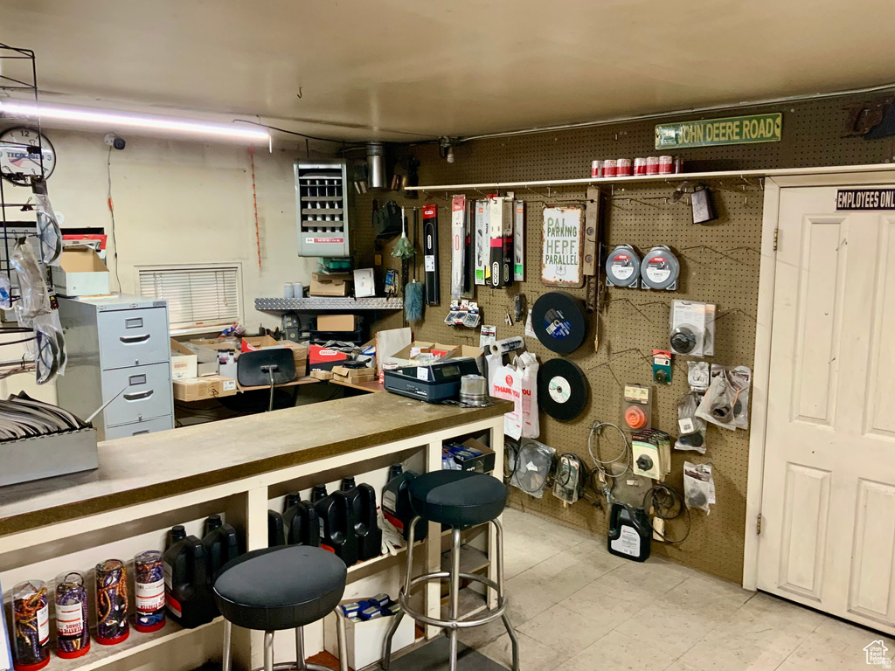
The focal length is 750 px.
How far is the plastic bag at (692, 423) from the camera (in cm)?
356.2
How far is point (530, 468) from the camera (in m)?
4.341
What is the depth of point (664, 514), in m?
3.721
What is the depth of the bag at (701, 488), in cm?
354.5
